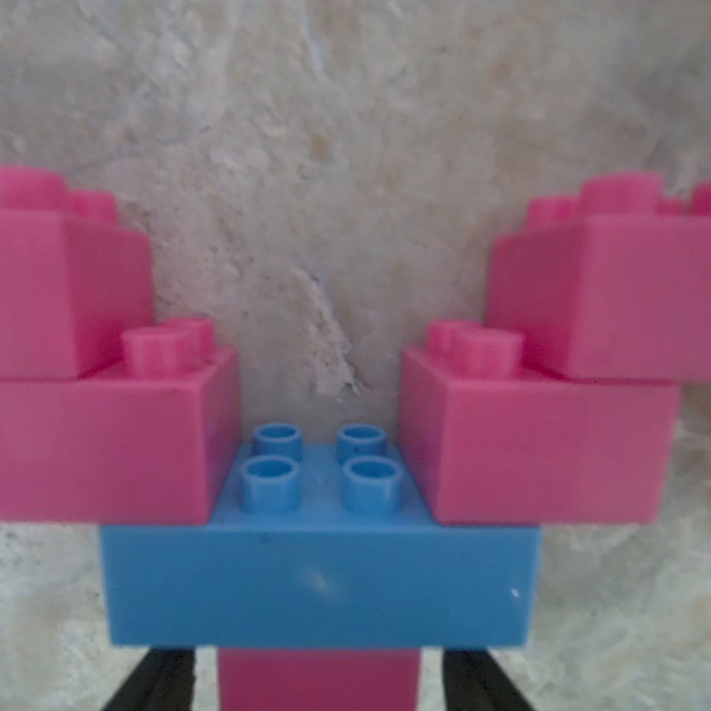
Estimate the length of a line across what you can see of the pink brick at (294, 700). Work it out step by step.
Real size ≈ 3.5 cm
Edges: (220, 700), (417, 702)
Size in the image = sqrt((417 - 220)^2 + (702 - 700)^2) = 197 px
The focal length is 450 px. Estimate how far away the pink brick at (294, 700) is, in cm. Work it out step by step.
Distance from the camera = focal length * real size / size in the image = 450 * 3.5 / 197 = 8.0 cm
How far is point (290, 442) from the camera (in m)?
0.08
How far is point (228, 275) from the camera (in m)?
0.09
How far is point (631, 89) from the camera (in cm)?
8.1
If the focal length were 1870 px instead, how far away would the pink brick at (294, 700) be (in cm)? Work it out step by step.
Distance from the camera = focal length * real size / size in the image = 1870 * 3.5 / 197 = 33.2 cm
